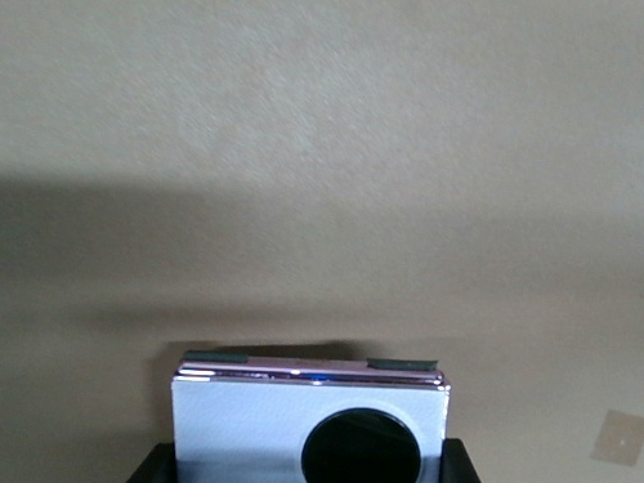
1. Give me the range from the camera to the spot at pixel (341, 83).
0.156 metres
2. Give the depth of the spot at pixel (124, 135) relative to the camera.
0.141 metres
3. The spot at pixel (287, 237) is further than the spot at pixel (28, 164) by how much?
0.022 metres
